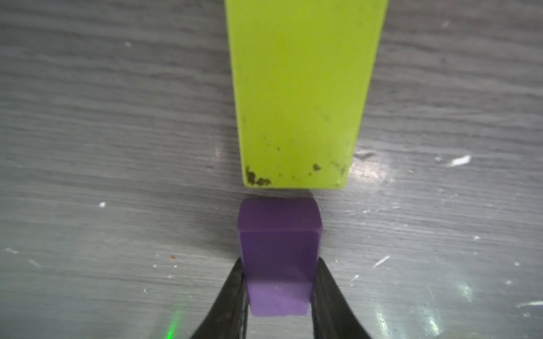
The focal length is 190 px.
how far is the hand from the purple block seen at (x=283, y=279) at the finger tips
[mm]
The distance separating the purple block from the fingertips is 17 mm.

